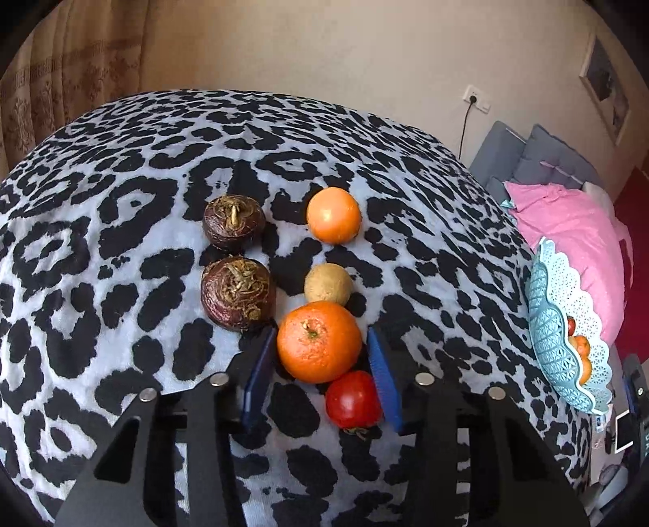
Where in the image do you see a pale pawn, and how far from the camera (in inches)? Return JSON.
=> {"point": null, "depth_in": null}
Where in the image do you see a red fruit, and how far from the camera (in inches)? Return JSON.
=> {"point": [353, 400], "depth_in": 4}
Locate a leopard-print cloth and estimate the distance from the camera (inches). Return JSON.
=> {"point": [121, 244], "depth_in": 5}
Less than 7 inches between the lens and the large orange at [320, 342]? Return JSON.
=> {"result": true}
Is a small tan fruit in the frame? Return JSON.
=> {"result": true}
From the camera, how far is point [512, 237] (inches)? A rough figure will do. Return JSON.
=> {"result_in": 11}
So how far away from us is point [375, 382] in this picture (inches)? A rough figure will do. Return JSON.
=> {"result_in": 4}
